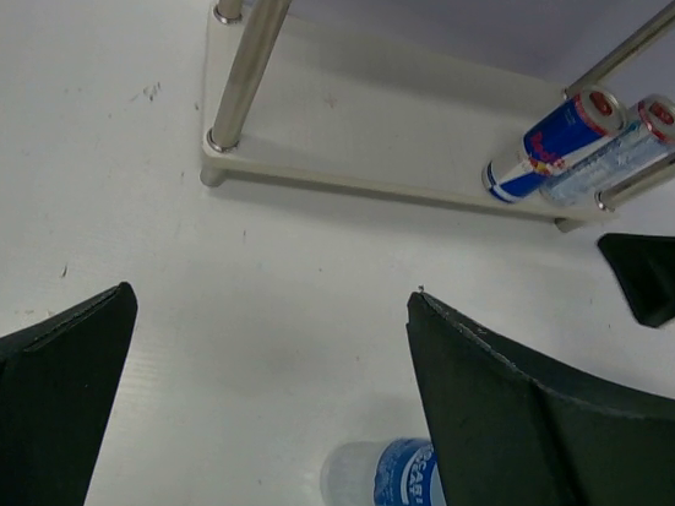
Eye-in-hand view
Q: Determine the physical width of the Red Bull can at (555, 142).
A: 2 in
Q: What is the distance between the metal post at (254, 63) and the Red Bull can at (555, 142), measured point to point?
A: 11 in
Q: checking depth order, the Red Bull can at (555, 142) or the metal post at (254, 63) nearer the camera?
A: The metal post
